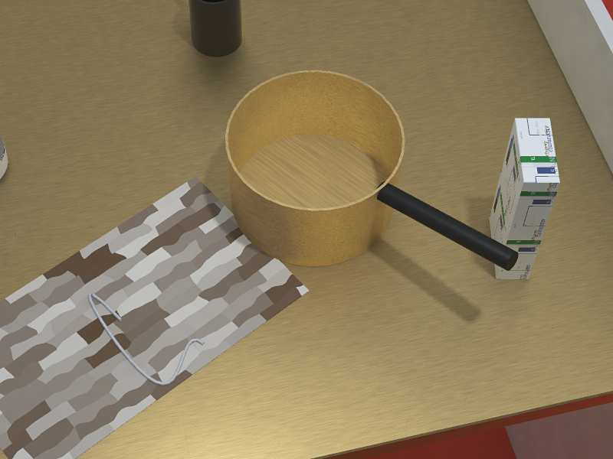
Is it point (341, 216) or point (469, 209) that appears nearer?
point (341, 216)

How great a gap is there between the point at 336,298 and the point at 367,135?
21.5cm

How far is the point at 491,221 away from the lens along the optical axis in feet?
4.554

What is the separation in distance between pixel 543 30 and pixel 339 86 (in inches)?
13.66

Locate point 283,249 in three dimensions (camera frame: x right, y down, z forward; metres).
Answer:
(-0.026, 0.022, 1.341)

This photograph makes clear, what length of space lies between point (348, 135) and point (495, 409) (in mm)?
389

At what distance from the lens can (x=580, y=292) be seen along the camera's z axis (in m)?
1.349

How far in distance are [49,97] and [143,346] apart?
38.5 centimetres

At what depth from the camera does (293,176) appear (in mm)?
1428

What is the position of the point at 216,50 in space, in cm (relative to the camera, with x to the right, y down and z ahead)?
(-11.6, -23.1, 153.2)

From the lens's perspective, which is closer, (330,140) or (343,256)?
(343,256)

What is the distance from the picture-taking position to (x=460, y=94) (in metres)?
1.513

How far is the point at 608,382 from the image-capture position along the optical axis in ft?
4.218

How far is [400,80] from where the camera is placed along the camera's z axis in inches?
60.01

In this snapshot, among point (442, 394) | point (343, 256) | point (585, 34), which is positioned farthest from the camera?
point (585, 34)

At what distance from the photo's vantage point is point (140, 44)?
1551mm

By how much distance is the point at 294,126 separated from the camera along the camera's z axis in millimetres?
1449
